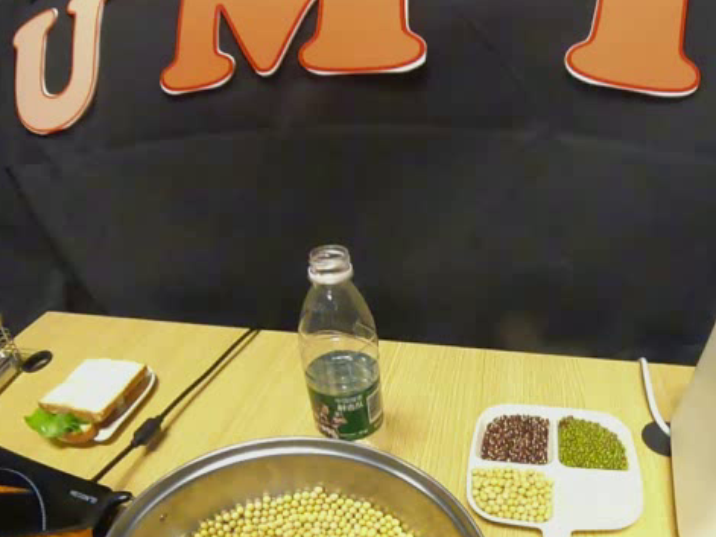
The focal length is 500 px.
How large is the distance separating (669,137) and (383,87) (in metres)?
0.352

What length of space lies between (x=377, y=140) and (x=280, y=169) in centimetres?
14.0

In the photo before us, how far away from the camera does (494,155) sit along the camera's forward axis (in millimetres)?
596

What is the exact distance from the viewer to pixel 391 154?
0.631 metres

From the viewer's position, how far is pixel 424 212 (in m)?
0.653

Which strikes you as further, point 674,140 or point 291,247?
point 291,247

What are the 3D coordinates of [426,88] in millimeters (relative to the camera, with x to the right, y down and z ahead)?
(70, -255, 583)

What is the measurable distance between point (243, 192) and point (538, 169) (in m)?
0.398

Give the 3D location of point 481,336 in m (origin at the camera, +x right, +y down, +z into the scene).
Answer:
(0.180, 0.110, 0.710)

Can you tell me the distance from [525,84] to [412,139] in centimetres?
15.7

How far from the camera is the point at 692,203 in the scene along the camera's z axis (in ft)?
1.773

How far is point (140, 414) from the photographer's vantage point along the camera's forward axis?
20.49 inches

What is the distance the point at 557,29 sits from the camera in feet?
1.659

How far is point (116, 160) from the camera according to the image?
741mm

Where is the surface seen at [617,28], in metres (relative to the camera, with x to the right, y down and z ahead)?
(0.272, -0.350, 0.480)

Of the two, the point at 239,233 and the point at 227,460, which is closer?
the point at 227,460

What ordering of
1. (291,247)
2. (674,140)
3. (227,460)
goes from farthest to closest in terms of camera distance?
(291,247) > (674,140) > (227,460)

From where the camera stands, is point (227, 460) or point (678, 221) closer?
point (227, 460)

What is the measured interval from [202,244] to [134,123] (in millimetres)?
257

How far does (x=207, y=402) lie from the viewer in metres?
0.535

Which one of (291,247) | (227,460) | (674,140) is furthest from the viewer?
(291,247)

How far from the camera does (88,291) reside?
87.9cm

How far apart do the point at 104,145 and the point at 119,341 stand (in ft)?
1.181
